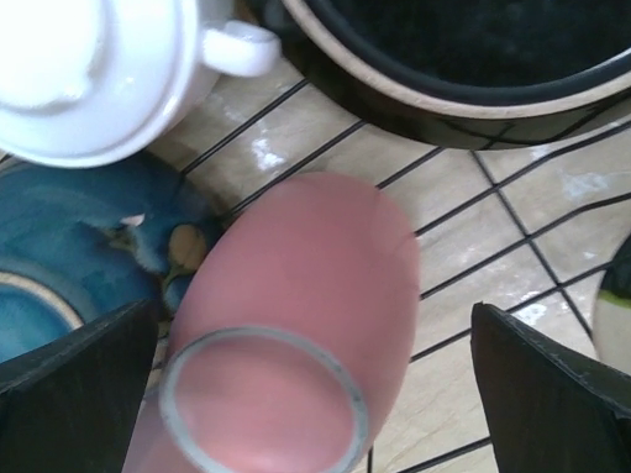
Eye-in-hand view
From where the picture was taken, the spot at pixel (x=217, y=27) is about 7in away.
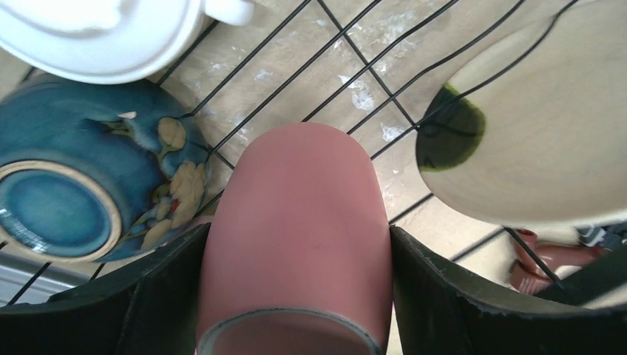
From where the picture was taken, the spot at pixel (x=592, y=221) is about 5in away.
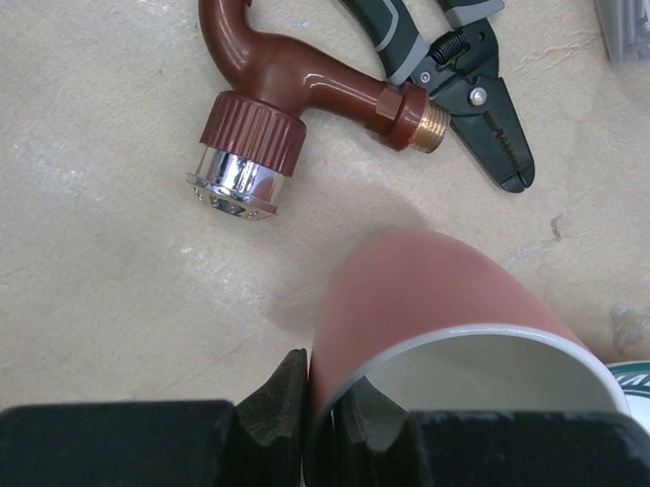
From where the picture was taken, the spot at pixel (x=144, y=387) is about 9in away.
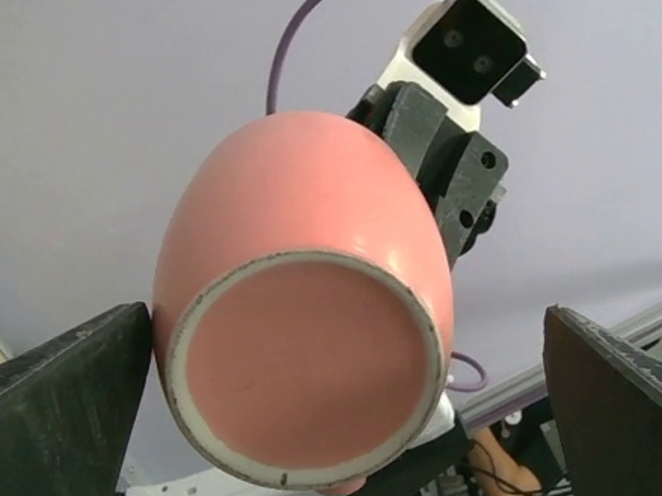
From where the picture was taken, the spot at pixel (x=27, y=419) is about 4in away.
